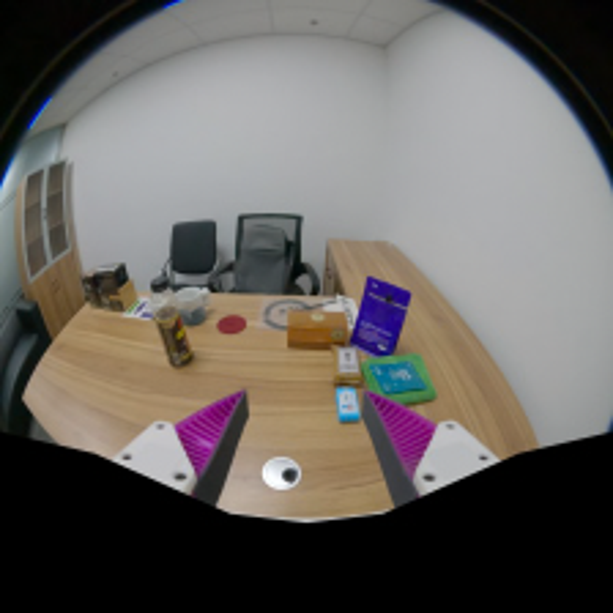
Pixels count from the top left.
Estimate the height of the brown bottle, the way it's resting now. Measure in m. 0.198 m
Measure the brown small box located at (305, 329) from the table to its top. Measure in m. 0.078 m
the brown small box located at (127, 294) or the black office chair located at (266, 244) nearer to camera the brown small box
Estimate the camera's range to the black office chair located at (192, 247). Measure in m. 1.559 m
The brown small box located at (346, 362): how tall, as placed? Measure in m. 0.034 m
